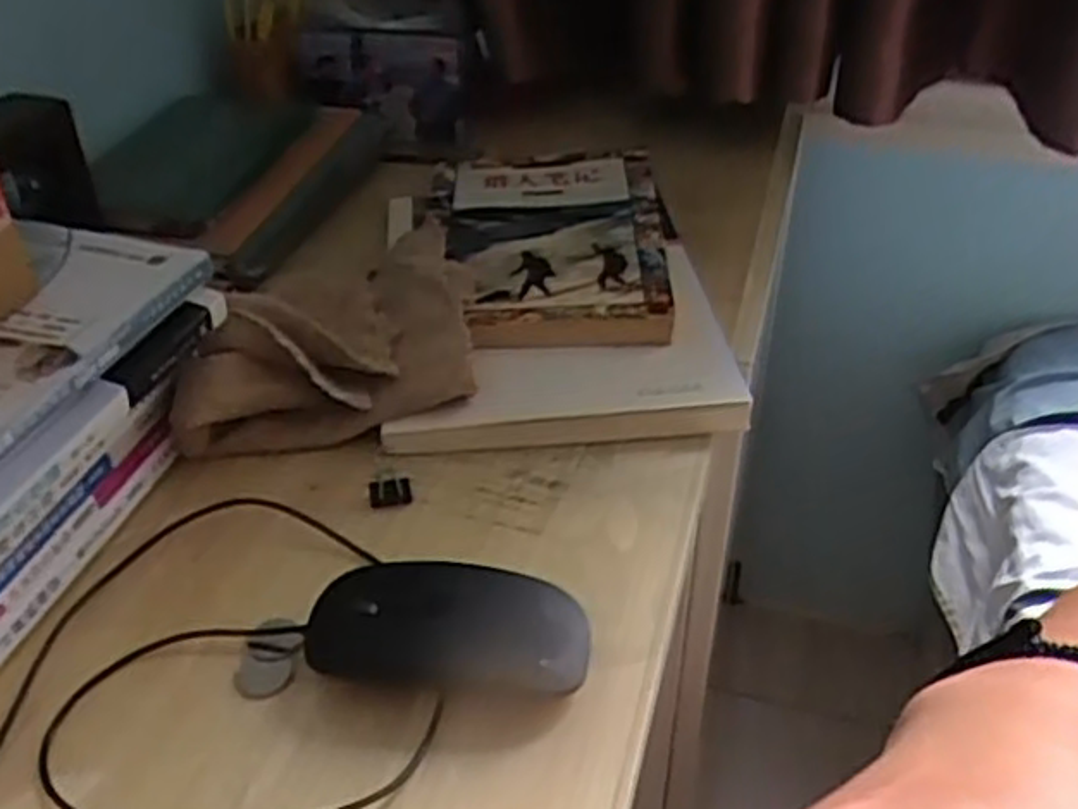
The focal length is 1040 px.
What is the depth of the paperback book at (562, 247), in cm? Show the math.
Edges: (413, 223), (673, 225)
Actual size ≈ 16.5 cm
Size in pixels = √((673 - 413)² + (225 - 223)²) = 260 px
Depth = focal length · actual size / size in pixels = 1040 · 16.5 / 260 = 66.0 cm
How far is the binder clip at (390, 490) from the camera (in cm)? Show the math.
Edges: (368, 496), (411, 489)
Actual size ≈ 2.1 cm
Size in pixels = √((411 - 368)² + (496 - 489)²) = 44 px
Depth = focal length · actual size / size in pixels = 1040 · 2.1 / 44 = 49.6 cm
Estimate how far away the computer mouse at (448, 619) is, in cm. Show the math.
Edges: (308, 619), (592, 635)
Actual size ≈ 11.4 cm
Size in pixels = √((592 - 308)² + (635 - 619)²) = 284 px
Depth = focal length · actual size / size in pixels = 1040 · 11.4 / 284 = 41.7 cm
